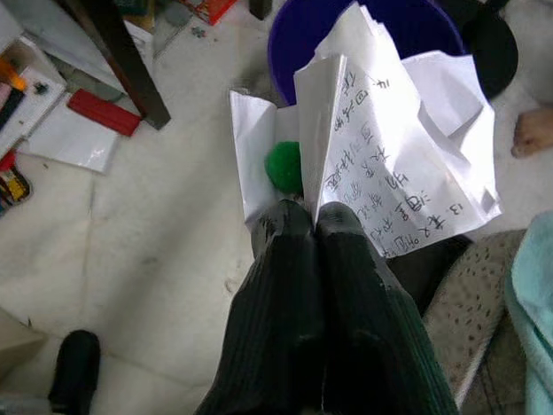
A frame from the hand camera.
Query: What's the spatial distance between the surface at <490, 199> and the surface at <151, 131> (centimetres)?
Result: Approx. 74.5 centimetres.
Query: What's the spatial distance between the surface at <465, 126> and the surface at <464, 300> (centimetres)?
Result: Approx. 41.1 centimetres.
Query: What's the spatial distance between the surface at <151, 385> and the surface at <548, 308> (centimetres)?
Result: Approx. 61.9 centimetres.
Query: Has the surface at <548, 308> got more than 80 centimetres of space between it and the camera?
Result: No.
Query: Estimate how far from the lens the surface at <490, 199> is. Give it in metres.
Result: Approx. 0.114 metres.
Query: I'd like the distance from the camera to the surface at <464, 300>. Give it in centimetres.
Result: Approx. 46.6 centimetres.
